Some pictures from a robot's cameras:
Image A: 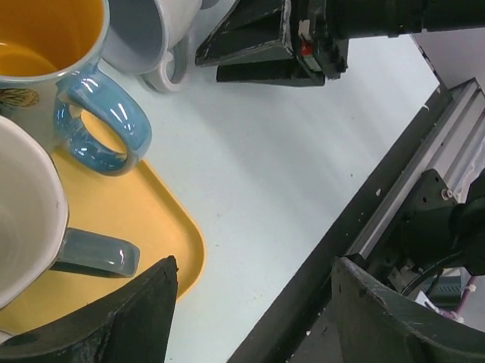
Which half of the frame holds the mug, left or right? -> left
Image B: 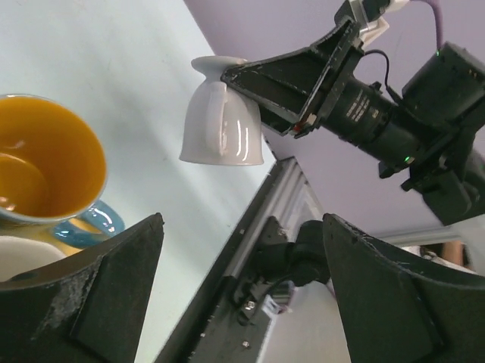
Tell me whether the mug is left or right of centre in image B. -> left
